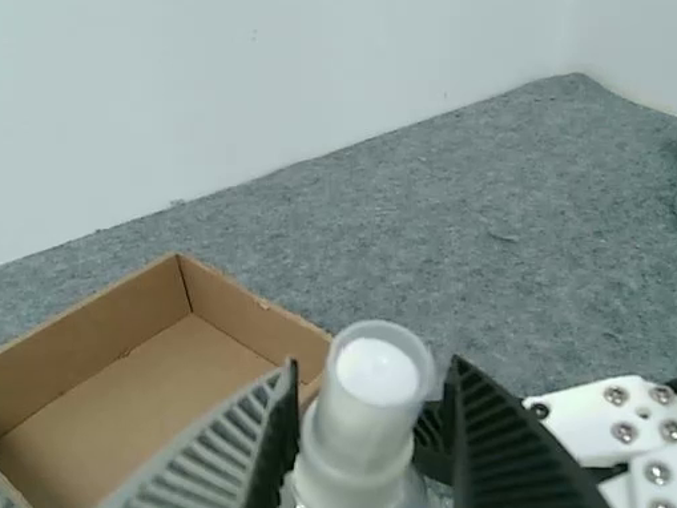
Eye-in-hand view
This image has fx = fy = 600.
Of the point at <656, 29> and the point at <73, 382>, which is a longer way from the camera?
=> point at <656, 29>
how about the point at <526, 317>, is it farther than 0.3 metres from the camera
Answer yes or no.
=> yes
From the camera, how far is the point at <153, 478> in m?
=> 0.092
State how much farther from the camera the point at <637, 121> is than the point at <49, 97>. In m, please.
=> 0.193
